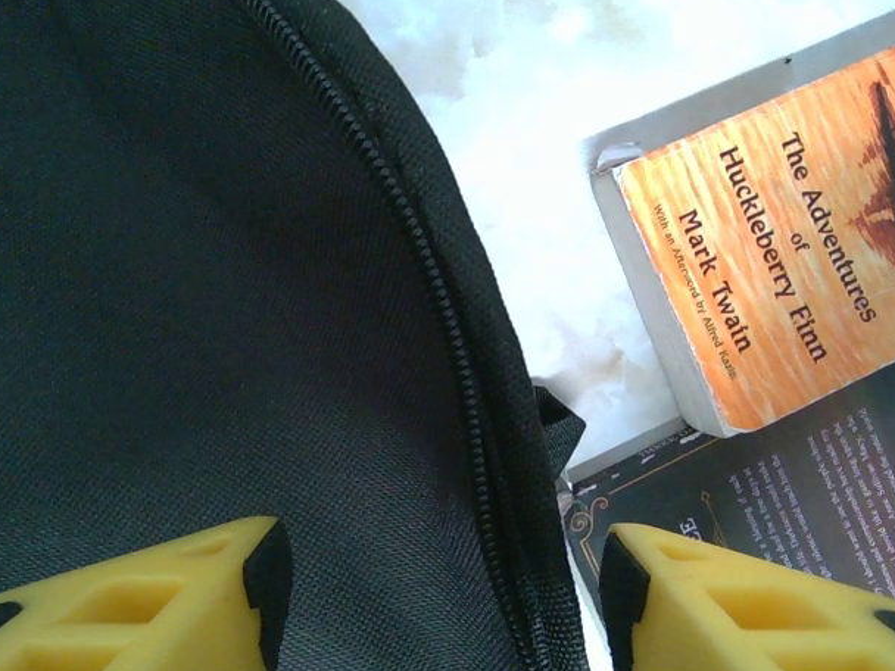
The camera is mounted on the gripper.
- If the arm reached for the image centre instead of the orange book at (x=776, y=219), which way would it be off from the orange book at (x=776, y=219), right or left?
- Left
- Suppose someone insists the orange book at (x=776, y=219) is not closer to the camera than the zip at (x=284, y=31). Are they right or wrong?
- Right
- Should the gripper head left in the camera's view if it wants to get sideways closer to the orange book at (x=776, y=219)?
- No
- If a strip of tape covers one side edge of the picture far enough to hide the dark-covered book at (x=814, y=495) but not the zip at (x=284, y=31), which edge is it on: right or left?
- Right
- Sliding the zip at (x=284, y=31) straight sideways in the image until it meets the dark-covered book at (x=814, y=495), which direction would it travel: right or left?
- Right
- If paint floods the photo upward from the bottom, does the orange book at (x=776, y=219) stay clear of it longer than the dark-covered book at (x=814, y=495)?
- Yes
